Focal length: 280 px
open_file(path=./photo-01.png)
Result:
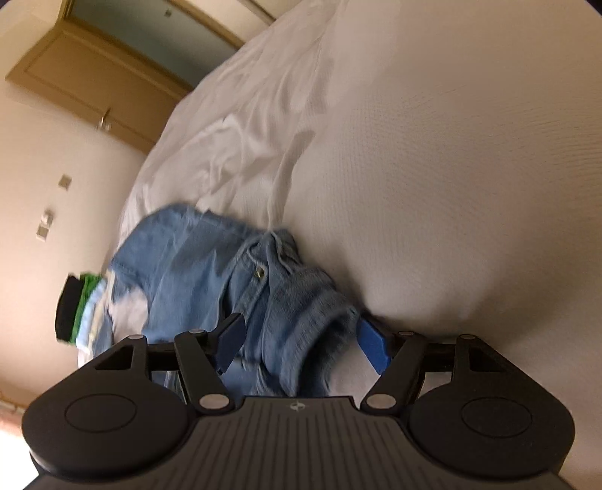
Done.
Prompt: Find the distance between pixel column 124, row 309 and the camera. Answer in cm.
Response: 62.3 centimeters

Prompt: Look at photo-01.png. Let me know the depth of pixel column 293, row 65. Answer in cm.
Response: 40.1 centimeters

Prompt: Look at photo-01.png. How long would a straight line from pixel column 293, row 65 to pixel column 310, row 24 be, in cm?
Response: 20.5 centimeters

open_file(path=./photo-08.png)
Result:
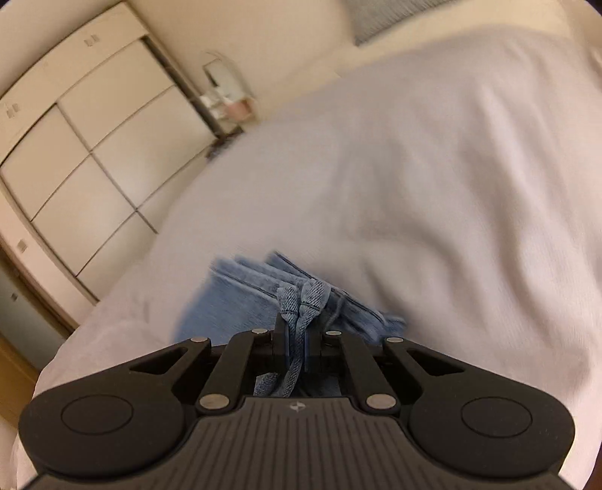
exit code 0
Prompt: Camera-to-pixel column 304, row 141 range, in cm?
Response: 48.0 centimeters

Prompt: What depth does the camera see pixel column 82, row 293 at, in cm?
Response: 177.0 centimeters

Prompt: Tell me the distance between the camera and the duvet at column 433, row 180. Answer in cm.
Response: 19.6 centimeters

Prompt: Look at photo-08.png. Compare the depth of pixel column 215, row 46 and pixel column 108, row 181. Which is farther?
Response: pixel column 108, row 181

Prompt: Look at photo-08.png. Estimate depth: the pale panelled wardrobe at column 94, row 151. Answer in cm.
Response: 167.3 centimeters

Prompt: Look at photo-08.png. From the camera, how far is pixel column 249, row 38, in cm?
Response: 110.5 centimeters

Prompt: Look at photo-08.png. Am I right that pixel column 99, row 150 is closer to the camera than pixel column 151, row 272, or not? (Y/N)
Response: N

